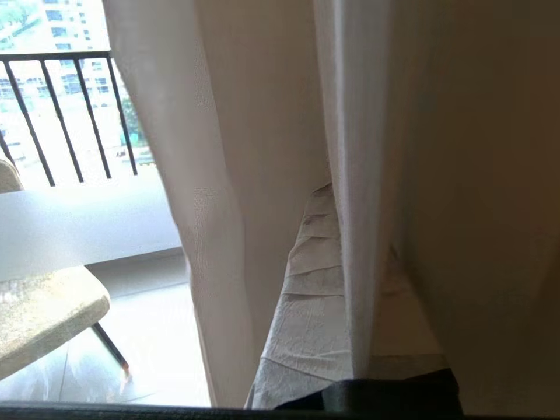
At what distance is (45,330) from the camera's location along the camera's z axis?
123.4 centimetres

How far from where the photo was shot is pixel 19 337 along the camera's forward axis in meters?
1.213

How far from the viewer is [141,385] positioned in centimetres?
145.8

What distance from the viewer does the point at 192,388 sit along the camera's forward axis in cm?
144.5

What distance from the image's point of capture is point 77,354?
62.19 inches
